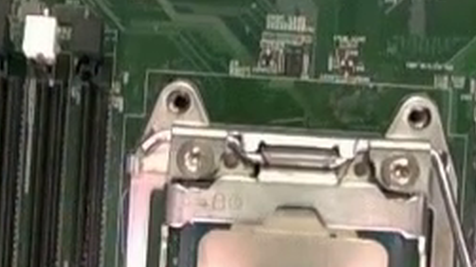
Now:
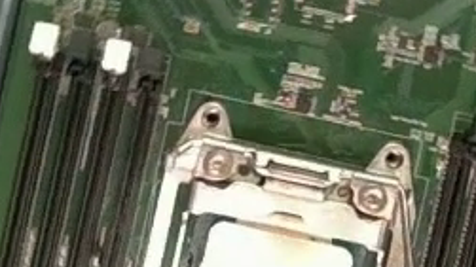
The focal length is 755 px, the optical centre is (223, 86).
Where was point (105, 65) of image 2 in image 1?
[29, 52]
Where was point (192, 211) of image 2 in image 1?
[172, 223]
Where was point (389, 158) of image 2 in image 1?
[413, 116]
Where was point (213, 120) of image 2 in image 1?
[182, 104]
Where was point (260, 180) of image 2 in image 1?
[253, 171]
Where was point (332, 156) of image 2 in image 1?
[341, 126]
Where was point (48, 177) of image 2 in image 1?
out of view
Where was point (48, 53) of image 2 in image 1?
out of view
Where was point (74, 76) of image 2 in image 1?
out of view
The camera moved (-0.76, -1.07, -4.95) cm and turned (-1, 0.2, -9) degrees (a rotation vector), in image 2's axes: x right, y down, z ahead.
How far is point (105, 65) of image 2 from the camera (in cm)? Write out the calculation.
In image 1: (29, 52)
Lens distortion: small
Corrected for the turn = (29, 52) rotated by (1, -0.2, 9) degrees = (35, 9)
Shift in x = 35 - 105 = -70 px
Pixels from centre = 35 - 223 = -188 px
Depth = (focal length * move right - pixels from centre * move ahead) / shift = (755 * (-0.76) - (-188) * (-4.95)) / (-70) = (-573.8 - 930.6) / (-70) = -1504.4 / (-70) = 21.5 cm
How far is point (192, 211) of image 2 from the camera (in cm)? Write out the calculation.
In image 1: (172, 223)
Lens distortion: small
Corrected for the turn = (172, 223) rotated by (1, -0.2, 9) degrees = (150, 200)
Shift in x = 150 - 192 = -42 px
Pixels from centre = 150 - 223 = -73 px
Depth = (focal length * move right - pixels from centre * move ahead) / shift = (755 * (-0.76) - (-73) * (-4.95)) / (-42) = (-573.8 - 361.35) / (-42) = -935.15 / (-42) = 22.3 cm
